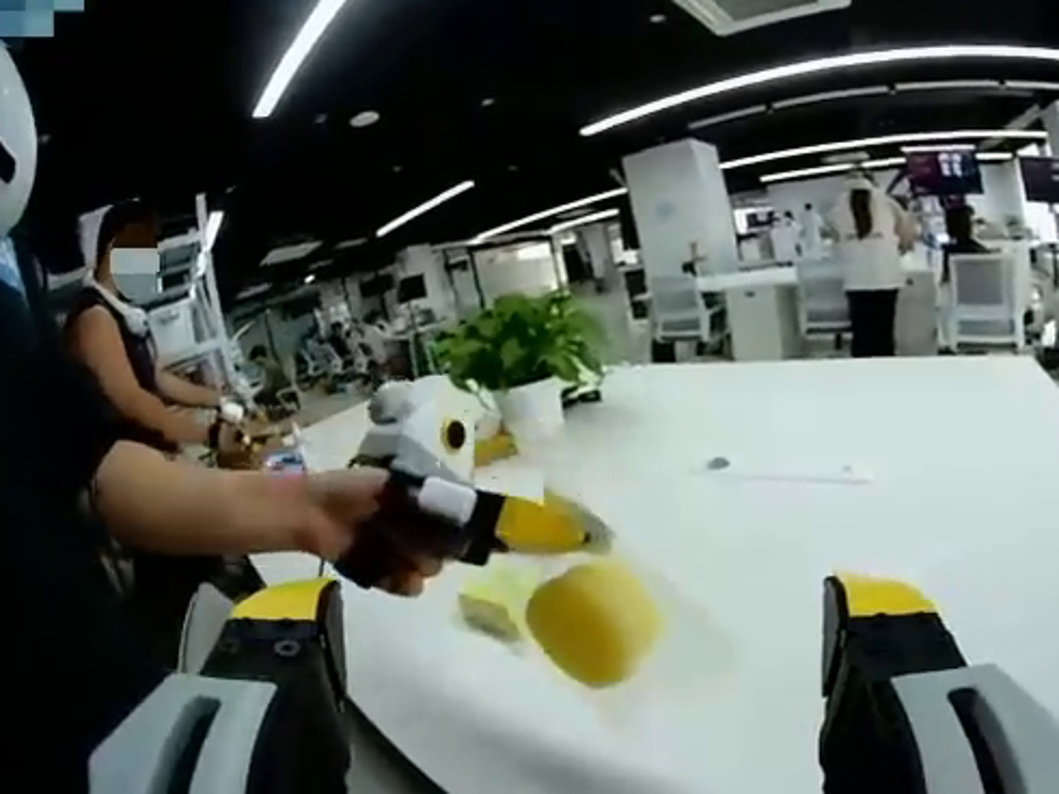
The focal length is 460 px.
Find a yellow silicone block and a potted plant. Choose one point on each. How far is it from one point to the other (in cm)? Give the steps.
Yellow silicone block: pixel (594, 618), depth ≈ 20.8 cm
Potted plant: pixel (527, 348), depth ≈ 91.1 cm
Gap across the image ≈ 22.3 cm
Depth gap = 91.1 − 20.8 = 70.3 cm
Total distance = √(gap across the image² + depth gap²) = √(22.3² + 70.3²) = 73.8 cm
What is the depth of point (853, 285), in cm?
231.3
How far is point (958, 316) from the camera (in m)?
1.850
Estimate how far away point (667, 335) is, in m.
3.715
